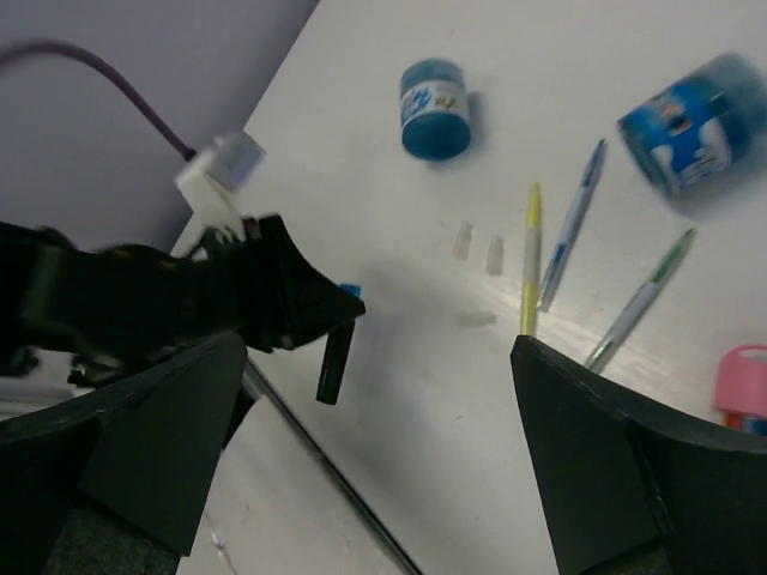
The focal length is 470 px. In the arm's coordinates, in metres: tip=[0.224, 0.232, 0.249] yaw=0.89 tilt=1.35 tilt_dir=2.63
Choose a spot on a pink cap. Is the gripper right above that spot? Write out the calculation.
Pink cap: at (741, 377)
Spot straight below the gripper: (582, 425)
Error right in the image ≈ 0.095 m
Error up in the image ≈ 0.014 m
Image right, in the arm's axes = (cos(yaw), sin(yaw)) = (cos(0.89), sin(0.89)) = (0.629, 0.777)
Image up, in the arm's axes = (-sin(yaw), cos(yaw)) = (-0.777, 0.629)
Move = error right × image right + error up × image up = 0.095 × (0.629, 0.777) + 0.014 × (-0.777, 0.629) = (0.049, 0.083) m
Goal = tip + move = (0.224, 0.232) + (0.049, 0.083) = (0.273, 0.315) m
Distance to move = √(0.049² + 0.083²) = 0.096 m
Lined up (within 0.02 m)? 0.096 ≥ 0.02, so no
